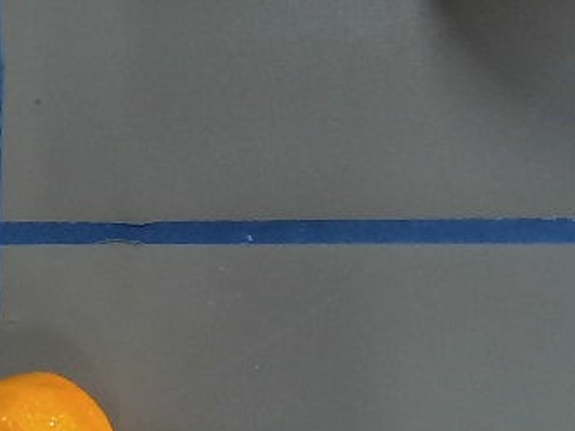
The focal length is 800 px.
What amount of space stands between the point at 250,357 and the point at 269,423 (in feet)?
0.092

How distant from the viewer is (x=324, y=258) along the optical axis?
33.4cm

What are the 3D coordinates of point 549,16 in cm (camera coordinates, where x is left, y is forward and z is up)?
(-10.6, 34.0, 8.1)

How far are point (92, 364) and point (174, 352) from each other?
3.6cm

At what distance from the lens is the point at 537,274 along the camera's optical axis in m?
0.330

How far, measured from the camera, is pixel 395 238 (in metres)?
0.333

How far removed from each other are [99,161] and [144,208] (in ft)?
0.094

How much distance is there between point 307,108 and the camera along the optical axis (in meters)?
0.340

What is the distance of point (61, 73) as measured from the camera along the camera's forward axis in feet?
1.135

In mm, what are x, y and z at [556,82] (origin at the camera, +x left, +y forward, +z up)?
(-108, 337, 54)

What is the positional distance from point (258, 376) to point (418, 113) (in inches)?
5.01

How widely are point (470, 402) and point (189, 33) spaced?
193mm

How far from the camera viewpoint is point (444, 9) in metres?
0.342

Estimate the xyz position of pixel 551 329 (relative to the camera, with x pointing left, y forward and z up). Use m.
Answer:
(-0.105, 0.327, -0.046)

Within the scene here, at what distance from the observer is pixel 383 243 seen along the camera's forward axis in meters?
0.333

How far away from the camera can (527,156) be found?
0.334 m

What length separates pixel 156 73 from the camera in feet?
1.129

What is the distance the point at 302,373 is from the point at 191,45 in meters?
0.147
